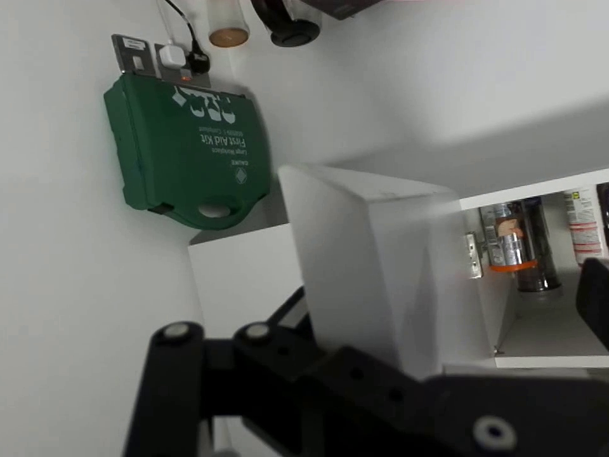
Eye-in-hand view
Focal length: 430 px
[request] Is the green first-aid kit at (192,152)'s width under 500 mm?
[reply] Yes.
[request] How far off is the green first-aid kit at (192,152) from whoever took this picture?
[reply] 900 mm.
